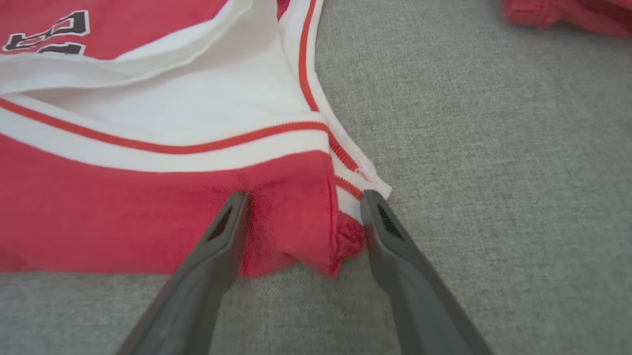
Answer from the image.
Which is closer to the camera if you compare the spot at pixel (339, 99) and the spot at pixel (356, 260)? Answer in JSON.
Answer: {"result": "spot at pixel (356, 260)"}
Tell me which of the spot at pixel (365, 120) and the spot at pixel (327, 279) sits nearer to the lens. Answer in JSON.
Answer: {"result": "spot at pixel (327, 279)"}
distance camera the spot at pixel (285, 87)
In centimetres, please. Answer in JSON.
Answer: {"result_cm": 13.2}
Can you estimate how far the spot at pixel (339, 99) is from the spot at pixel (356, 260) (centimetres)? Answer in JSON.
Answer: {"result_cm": 7.2}
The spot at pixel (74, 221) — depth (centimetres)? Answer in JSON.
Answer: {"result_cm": 11.0}
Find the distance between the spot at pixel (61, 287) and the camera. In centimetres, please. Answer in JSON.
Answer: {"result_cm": 10.3}
